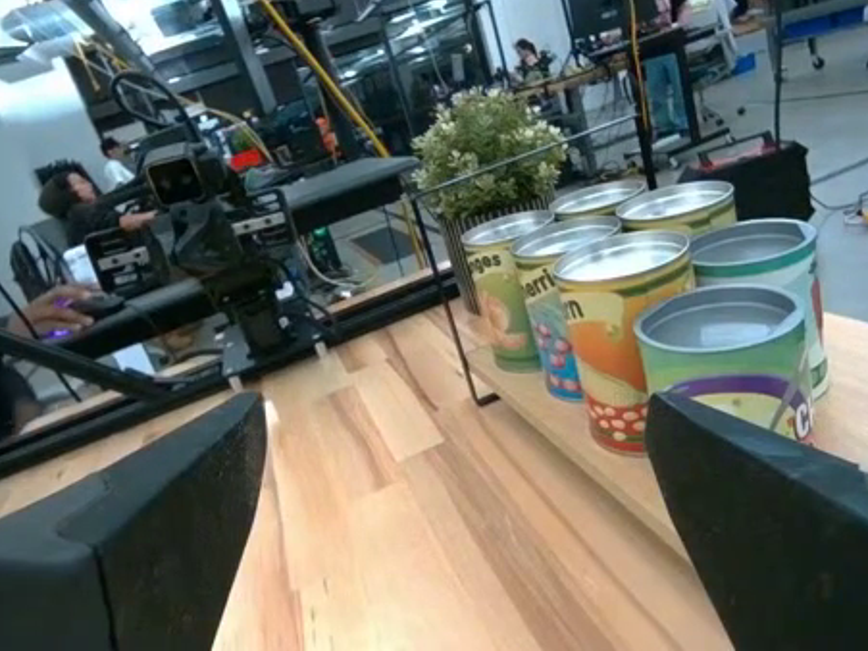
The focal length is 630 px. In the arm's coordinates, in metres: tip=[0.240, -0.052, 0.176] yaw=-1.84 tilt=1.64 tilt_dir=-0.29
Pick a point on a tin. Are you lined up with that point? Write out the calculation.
Tin: pixel (722, 336)
Spot straight below the gripper: below the image
Error right in the image: about 0.102 m
Error up in the image: about 0.142 m
Image right, in the arm's axes = (cos(yaw), sin(yaw)) = (cos(-1.84), sin(-1.84)) = (-0.266, -0.964)
Image up, in the arm's axes = (-sin(yaw), cos(yaw)) = (0.964, -0.266)
Move = error right * image right + error up * image up = 0.102 * (-0.266, -0.964) + 0.142 * (0.964, -0.266) = (0.110, -0.136) m
Target = tip + move = (0.240, -0.052) + (0.110, -0.136) = (0.350, -0.188) m
Distance to move = sqrt(0.110^2 + (-0.136)^2) = 0.175 m
Lined up (within 0.02 m)? 0.175 >= 0.02, so no
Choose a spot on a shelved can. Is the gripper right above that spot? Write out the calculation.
Shelved can: pixel (491, 237)
Spot straight below the gripper: below the image
Error right in the image: about 0.035 m
Error up in the image: about 0.334 m
Image right, in the arm's axes = (cos(yaw), sin(yaw)) = (cos(-1.84), sin(-1.84)) = (-0.266, -0.964)
Image up, in the arm's axes = (-sin(yaw), cos(yaw)) = (0.964, -0.266)
Move = error right * image right + error up * image up = 0.035 * (-0.266, -0.964) + 0.334 * (0.964, -0.266) = (0.313, -0.123) m
Target = tip + move = (0.240, -0.052) + (0.313, -0.123) = (0.553, -0.175) m
Distance to move = sqrt(0.313^2 + (-0.123)^2) = 0.336 m
Lined up (within 0.02 m)? 0.336 >= 0.02, so no
